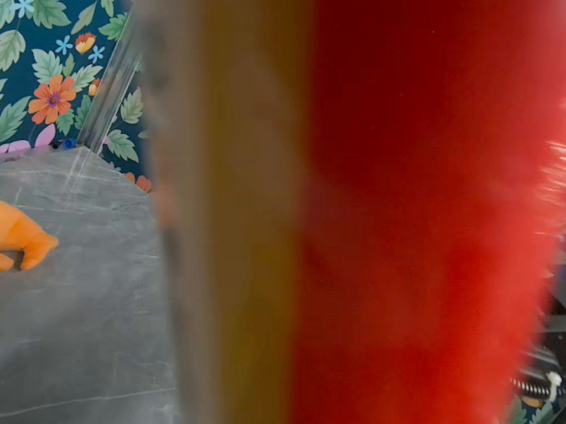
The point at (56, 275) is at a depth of 466 millimeters.
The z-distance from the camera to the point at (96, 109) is 714 millimeters.
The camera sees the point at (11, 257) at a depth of 449 millimeters.
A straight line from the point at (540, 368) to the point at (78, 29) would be 699 millimeters long.
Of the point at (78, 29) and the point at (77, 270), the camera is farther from the point at (78, 29).
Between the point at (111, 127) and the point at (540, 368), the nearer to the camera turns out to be the point at (540, 368).
